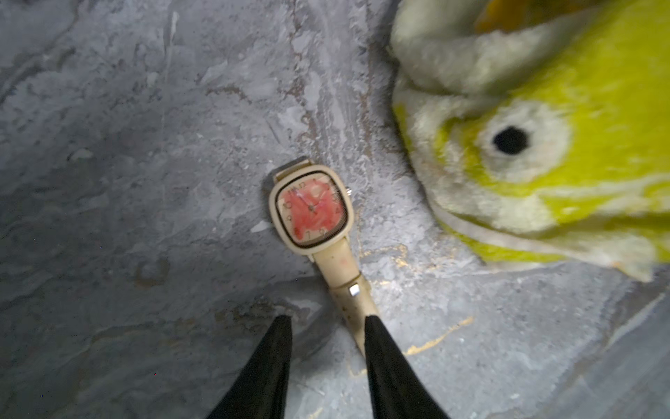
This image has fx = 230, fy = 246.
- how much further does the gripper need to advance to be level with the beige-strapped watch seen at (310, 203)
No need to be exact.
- approx. 3 centimetres
